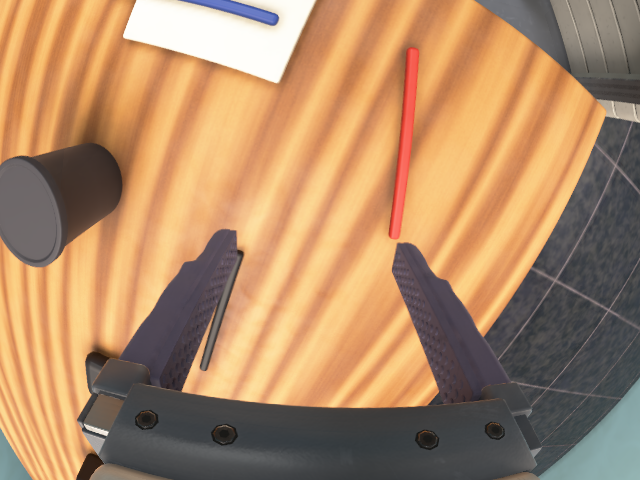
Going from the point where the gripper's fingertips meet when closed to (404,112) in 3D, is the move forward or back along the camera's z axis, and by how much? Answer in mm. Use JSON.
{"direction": "forward", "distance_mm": 99}

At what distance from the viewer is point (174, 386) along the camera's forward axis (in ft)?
0.26

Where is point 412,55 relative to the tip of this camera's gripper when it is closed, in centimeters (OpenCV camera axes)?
(8.1, -16.3, 7.8)

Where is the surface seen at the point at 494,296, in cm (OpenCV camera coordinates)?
(20.8, 6.8, 35.6)

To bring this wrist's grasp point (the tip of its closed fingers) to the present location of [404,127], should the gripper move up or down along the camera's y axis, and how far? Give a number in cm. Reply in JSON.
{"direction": "up", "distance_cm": 10.3}

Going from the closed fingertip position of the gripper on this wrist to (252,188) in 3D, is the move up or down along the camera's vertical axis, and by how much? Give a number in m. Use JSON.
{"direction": "up", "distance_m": 0.053}

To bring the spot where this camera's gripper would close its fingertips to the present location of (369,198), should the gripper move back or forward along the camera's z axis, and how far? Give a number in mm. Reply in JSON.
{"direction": "forward", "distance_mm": 139}

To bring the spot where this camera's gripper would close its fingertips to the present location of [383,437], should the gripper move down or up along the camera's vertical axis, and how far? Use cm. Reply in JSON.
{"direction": "down", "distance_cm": 3.0}

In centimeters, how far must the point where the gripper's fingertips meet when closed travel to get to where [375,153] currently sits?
15.7

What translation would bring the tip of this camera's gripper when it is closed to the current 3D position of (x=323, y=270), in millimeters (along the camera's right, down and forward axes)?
(5, 25, 168)

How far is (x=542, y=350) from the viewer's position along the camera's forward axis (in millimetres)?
1410

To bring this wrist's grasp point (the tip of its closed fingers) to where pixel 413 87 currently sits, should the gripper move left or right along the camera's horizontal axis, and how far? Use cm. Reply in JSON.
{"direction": "right", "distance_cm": 8.2}

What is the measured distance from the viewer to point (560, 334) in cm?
137.5

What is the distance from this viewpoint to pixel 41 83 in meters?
0.24

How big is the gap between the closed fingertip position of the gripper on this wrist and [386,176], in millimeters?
159

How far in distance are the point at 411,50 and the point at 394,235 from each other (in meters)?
0.17

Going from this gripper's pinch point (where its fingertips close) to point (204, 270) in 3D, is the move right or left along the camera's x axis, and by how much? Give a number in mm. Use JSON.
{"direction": "left", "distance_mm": 42}

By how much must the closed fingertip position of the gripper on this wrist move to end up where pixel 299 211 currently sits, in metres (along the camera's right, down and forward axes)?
(-0.017, -0.032, 0.143)
